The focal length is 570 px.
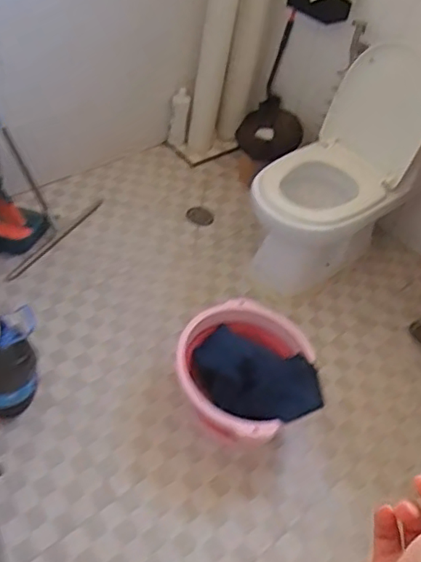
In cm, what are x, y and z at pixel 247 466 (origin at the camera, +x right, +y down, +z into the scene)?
(9.0, 45.6, 153.5)

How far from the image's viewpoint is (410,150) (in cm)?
164.5

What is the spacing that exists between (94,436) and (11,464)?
0.21 meters

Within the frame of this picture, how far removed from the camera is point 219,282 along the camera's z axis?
187.1 centimetres

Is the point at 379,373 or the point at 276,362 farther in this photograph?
the point at 379,373

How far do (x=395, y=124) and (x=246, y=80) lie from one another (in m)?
0.73

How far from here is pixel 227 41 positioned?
2.03 metres

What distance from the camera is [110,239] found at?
1995mm

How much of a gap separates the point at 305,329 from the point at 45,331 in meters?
0.78

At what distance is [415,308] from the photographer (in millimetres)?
1960

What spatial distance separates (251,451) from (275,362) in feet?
0.80

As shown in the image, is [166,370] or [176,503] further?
[166,370]

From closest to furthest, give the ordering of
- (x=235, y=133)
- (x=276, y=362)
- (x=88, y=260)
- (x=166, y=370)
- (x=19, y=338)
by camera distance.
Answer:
(x=19, y=338) < (x=276, y=362) < (x=166, y=370) < (x=88, y=260) < (x=235, y=133)

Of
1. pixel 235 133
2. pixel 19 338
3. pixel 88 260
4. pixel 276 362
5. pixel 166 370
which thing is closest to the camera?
pixel 19 338

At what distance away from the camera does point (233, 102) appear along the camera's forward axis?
2235 mm

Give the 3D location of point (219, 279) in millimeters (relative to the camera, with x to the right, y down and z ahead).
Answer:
(26, -13, 1873)

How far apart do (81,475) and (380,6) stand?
1.62 meters

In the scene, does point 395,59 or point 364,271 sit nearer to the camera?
point 395,59

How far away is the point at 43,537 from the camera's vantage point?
4.442ft

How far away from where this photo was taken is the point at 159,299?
1.83 meters

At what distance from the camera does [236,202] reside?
2245 millimetres

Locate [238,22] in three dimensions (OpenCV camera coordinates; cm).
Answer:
(10.4, -95.5, 197.9)

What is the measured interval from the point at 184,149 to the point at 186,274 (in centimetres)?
72.3
